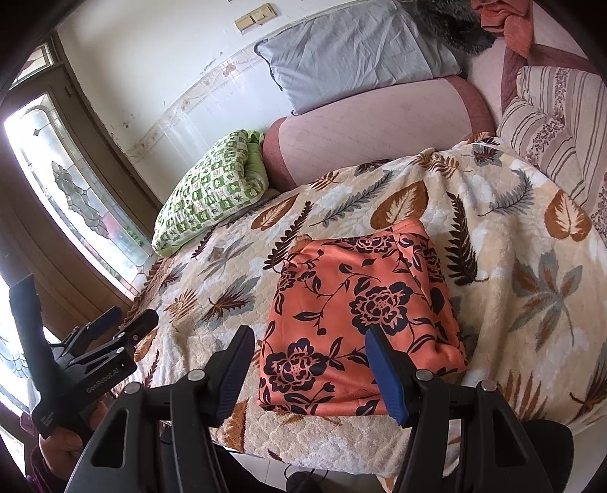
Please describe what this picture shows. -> The picture shows a folded orange-red cloth with black flowers lying on a sofa draped with a leaf-patterned cover, with several pillows behind it, a decorative glass-paned door to the left and black gripper jaws in the foreground.
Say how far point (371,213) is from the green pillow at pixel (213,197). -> around 502 mm
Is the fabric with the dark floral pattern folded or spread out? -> The fabric is folded into a roughly square shape.
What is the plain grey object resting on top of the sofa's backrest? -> A grey pillow.
